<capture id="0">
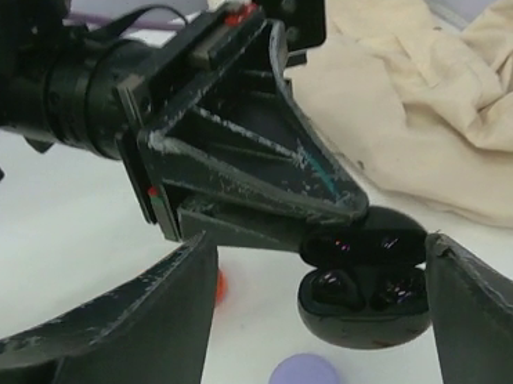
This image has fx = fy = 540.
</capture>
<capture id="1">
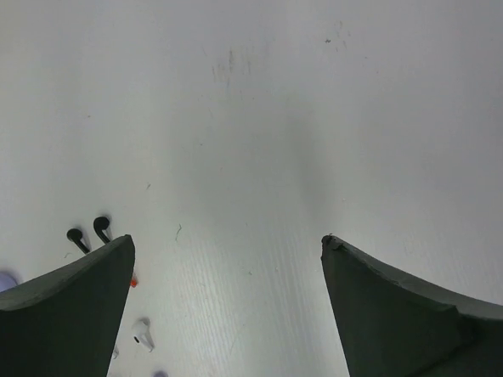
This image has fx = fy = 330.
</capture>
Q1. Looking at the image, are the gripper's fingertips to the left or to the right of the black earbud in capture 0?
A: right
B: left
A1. B: left

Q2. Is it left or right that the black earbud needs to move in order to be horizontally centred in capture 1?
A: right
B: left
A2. A: right

